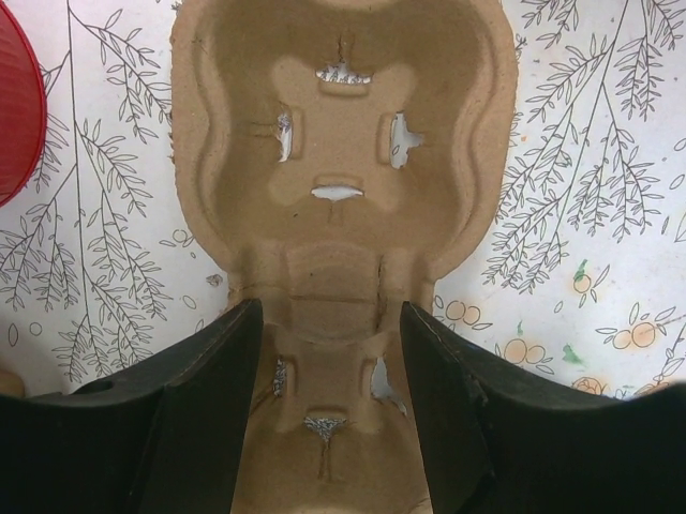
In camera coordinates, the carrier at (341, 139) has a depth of 16.9 cm.
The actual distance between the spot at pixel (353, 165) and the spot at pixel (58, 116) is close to 12.1 cm.
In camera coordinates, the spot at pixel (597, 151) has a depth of 17.4 cm.
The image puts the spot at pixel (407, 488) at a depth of 17.0 cm.
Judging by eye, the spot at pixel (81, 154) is 17.2 cm from the camera.
